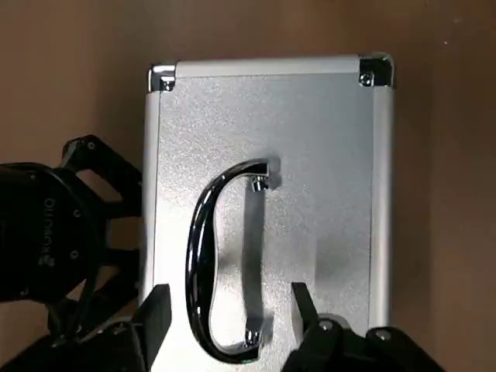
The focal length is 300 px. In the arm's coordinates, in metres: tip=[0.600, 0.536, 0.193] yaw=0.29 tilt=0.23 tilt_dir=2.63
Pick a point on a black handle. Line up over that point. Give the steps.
Black handle: pixel (201, 263)
Where the gripper would land: (241, 280)
Gap right in the image: about -0.018 m
Gap up in the image: about 0.014 m
Image right, in the arm's axes = (cos(yaw), sin(yaw)) = (cos(0.29), sin(0.29)) = (0.958, 0.286)
Image up, in the arm's axes = (-sin(yaw), cos(yaw)) = (-0.286, 0.958)
Move = gap right * image right + gap up * image up = -0.018 * (0.958, 0.286) + 0.014 * (-0.286, 0.958) = (-0.021, 0.008) m
New position = tip + move = (0.600, 0.536) + (-0.021, 0.008) = (0.579, 0.544) m
Distance to move = sqrt((-0.021)^2 + 0.008^2) = 0.022 m
Lined up to begin with (within 0.02 m)? 0.022 >= 0.02, so no
